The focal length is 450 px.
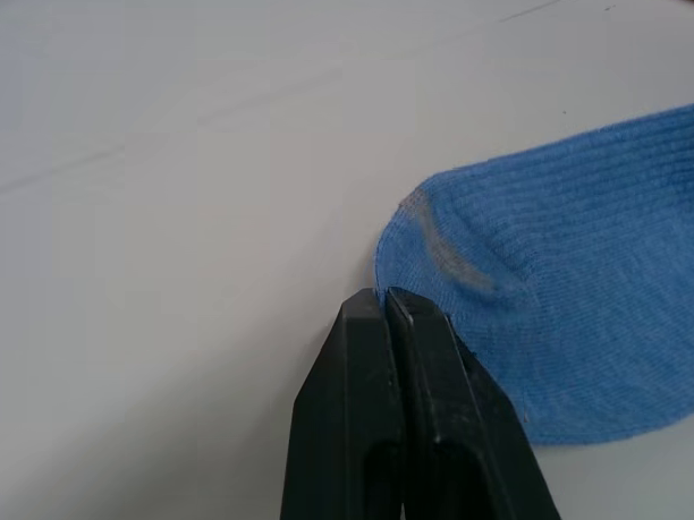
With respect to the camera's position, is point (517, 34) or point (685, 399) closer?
point (685, 399)

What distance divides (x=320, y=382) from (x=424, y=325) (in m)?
0.020

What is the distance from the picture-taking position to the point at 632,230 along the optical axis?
0.126m

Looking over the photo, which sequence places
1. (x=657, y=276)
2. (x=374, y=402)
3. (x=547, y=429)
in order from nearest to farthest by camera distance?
(x=374, y=402), (x=547, y=429), (x=657, y=276)

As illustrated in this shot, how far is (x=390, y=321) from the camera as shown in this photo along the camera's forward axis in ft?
0.268

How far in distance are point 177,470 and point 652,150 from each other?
146mm

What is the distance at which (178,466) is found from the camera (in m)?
0.090

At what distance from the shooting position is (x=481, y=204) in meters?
0.119

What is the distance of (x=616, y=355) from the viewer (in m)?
0.107

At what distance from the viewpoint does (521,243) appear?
4.61 inches

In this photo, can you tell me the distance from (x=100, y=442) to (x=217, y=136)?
10.8 centimetres

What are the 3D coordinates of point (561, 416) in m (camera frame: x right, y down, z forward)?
(0.046, 0.033, 0.095)

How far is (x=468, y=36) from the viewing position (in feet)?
0.756

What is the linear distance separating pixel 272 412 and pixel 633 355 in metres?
0.086

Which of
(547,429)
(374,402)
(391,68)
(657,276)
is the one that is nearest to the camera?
(374,402)

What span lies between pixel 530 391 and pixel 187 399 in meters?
0.076

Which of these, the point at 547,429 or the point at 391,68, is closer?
the point at 547,429

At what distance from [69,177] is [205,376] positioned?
8.8cm

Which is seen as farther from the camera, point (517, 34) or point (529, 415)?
point (517, 34)

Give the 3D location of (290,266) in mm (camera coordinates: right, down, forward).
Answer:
(-15, 2, 120)

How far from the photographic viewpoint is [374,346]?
7.0 centimetres

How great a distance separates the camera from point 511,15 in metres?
0.252

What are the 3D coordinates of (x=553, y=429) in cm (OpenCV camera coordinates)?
(4.3, 3.5, 9.3)
